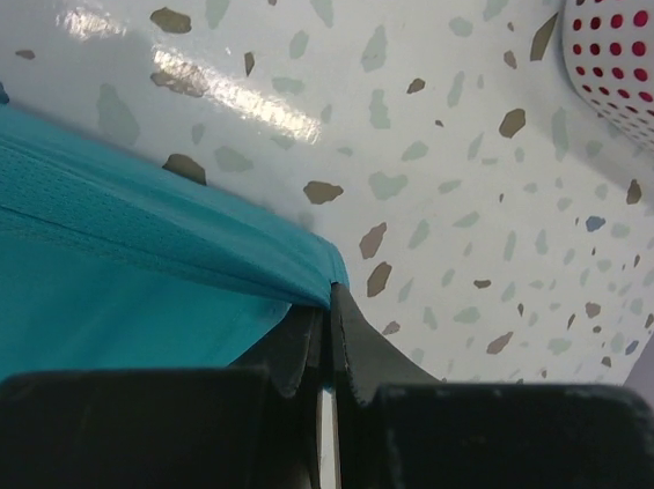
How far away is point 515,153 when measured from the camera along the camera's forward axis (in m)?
0.254

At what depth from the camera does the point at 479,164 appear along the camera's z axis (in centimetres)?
24.6

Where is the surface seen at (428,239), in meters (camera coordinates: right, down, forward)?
(0.056, -0.003, 0.249)

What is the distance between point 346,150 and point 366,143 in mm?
11

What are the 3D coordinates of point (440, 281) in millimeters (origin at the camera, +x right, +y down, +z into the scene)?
(65, 21, 263)

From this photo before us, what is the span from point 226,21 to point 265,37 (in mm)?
16

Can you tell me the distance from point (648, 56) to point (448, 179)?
100 mm

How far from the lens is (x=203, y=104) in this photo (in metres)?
0.179

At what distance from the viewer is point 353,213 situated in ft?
0.734

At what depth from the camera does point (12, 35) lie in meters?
0.148

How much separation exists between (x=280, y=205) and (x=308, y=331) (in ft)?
0.371

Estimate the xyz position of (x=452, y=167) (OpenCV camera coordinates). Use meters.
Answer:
(0.066, -0.041, 0.239)

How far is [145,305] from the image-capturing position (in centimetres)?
17.4

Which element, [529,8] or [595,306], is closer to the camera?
[529,8]

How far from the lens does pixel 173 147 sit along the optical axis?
0.590ft

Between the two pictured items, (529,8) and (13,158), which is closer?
(13,158)

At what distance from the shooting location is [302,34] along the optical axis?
0.186m

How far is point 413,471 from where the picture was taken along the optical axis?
1.17 inches

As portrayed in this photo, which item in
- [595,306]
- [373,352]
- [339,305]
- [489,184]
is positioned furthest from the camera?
[595,306]

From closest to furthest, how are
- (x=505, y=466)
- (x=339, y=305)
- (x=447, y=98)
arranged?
1. (x=505, y=466)
2. (x=339, y=305)
3. (x=447, y=98)

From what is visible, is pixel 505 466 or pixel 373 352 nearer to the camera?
pixel 505 466

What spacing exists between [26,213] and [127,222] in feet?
0.096

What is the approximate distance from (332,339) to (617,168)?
0.925ft
